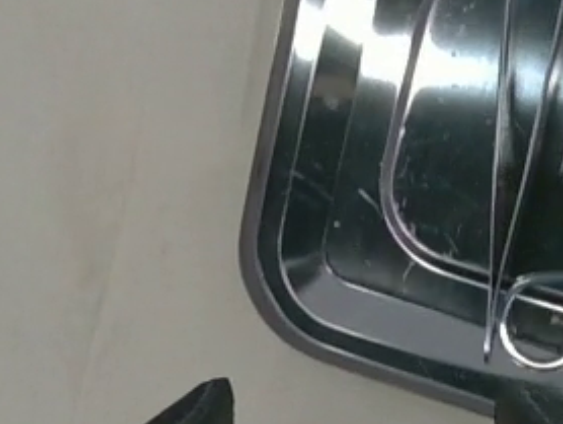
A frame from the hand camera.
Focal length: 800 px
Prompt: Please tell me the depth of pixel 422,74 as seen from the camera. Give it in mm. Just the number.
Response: 231

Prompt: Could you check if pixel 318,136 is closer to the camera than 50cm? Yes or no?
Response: Yes.

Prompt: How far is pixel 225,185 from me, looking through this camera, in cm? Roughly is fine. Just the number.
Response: 26

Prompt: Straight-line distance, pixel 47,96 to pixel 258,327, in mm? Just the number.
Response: 104

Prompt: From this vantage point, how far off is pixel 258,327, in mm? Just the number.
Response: 259

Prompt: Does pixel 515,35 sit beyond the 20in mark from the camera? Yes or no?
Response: No.

